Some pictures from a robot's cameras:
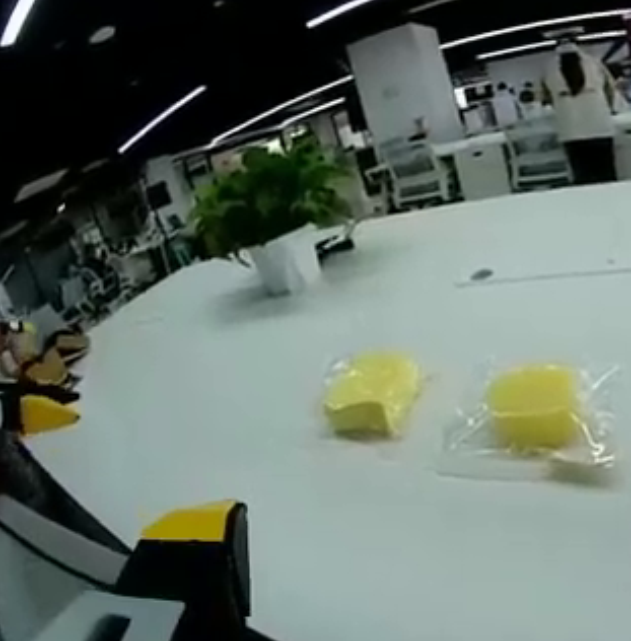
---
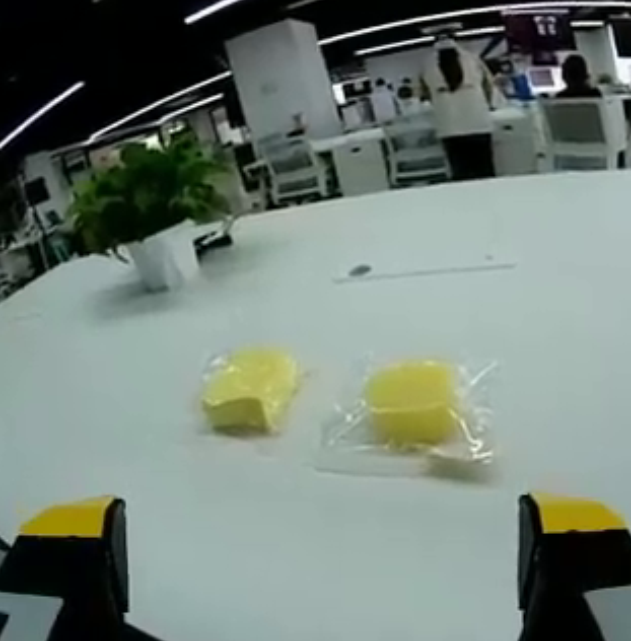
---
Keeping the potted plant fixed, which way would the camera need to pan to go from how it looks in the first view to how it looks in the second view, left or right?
Right.
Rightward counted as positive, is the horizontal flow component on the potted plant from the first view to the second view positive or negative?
Negative.
